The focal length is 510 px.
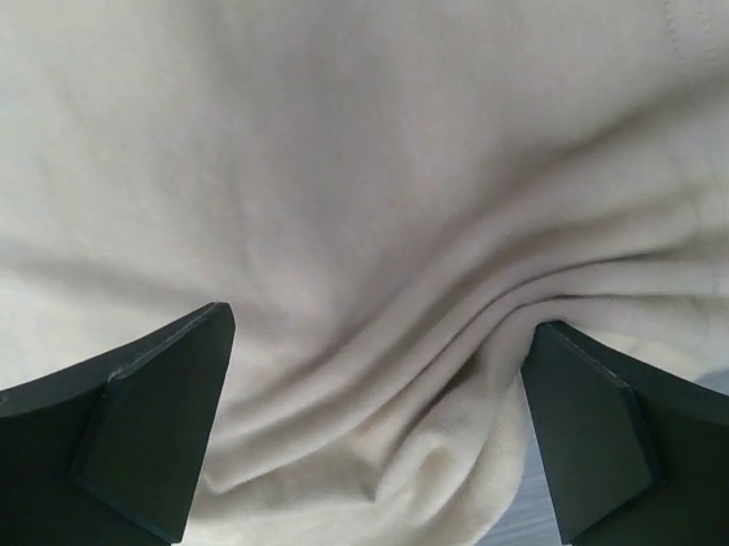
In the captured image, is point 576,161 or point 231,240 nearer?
point 576,161

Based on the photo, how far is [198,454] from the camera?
128 millimetres

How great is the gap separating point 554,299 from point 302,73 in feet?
0.32

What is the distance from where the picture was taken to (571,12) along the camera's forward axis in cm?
12.5

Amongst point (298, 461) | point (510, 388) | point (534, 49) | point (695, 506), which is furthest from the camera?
point (298, 461)

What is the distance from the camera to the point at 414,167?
0.491ft

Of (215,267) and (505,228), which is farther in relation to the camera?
(215,267)

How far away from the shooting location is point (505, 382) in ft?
0.50

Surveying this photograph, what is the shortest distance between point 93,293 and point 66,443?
13.1 centimetres

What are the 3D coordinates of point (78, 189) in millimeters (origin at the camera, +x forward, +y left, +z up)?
(173, 97, 28)

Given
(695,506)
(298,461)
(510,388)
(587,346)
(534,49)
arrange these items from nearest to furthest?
(695,506)
(587,346)
(534,49)
(510,388)
(298,461)

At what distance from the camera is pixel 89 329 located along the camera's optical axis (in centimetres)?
19.9

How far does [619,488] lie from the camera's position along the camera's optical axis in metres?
0.09

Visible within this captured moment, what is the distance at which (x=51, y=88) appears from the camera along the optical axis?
0.16 metres

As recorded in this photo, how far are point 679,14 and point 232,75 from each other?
120 millimetres

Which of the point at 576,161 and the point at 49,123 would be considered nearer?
the point at 576,161

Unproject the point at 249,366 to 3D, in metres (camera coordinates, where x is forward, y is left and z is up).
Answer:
(0.183, 0.041, -0.033)

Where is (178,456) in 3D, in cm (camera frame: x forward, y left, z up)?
(11.5, 4.2, -4.1)

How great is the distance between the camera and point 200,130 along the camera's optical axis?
156 millimetres

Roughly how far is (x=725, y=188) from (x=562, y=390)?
73 mm

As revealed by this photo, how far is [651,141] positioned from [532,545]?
168 mm

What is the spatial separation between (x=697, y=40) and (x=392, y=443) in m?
0.15

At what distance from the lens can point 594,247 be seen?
0.14 metres
